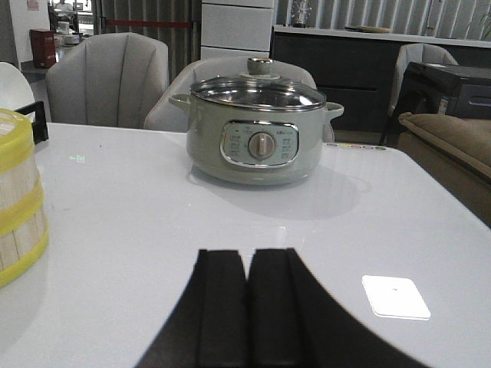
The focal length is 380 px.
Next, the distance between the pot at pixel x=258, y=130 and the baskets at pixel x=19, y=199.
About 31.7 cm.

Does the pot surpass 10 cm in width? True or false?
True.

Give me the range from the camera to the baskets.
About 38.0 cm.

